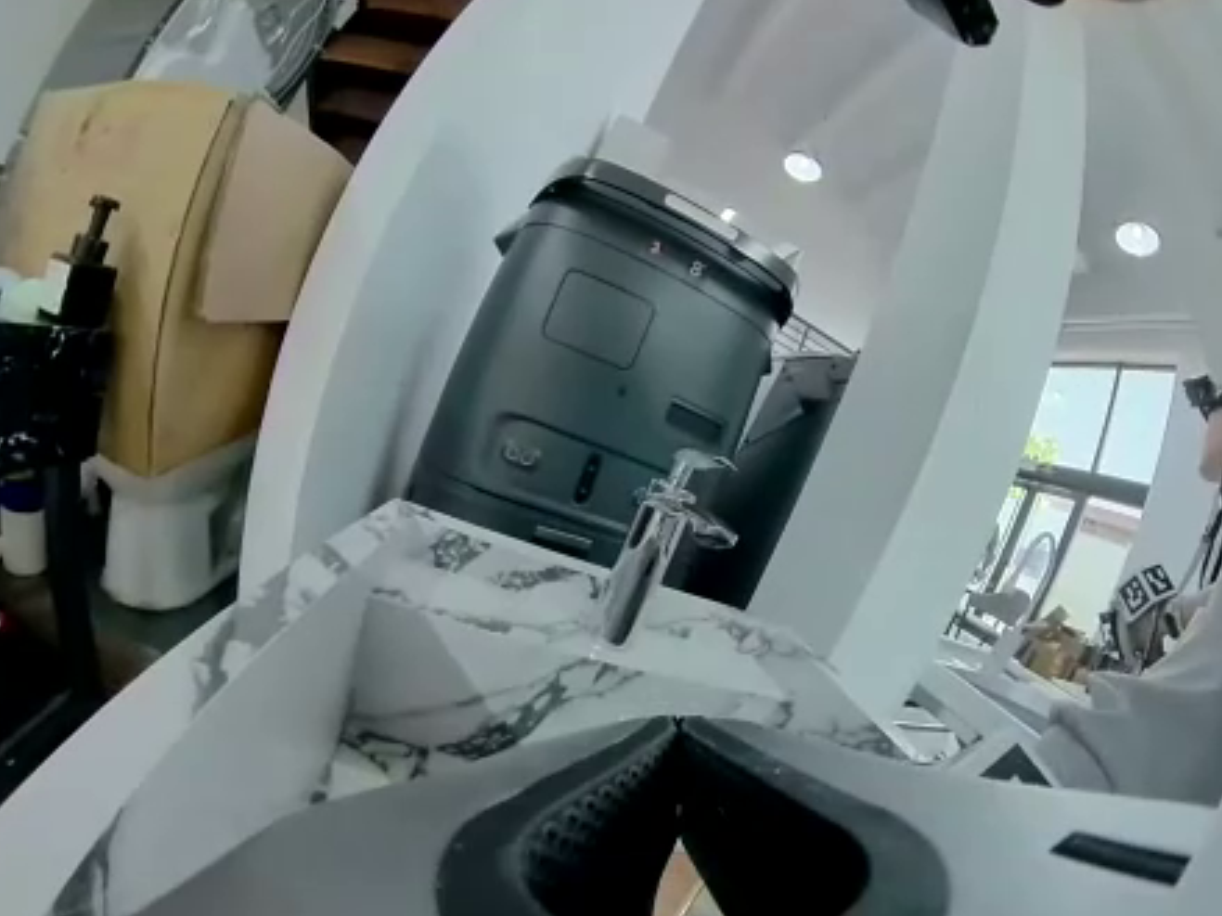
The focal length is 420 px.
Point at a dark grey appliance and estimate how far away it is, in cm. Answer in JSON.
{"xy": [605, 368], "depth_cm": 67.9}
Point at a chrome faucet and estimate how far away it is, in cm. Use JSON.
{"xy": [669, 541], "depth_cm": 35.2}
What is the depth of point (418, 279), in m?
0.66
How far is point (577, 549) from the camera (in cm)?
73.2
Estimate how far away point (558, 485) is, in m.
0.70
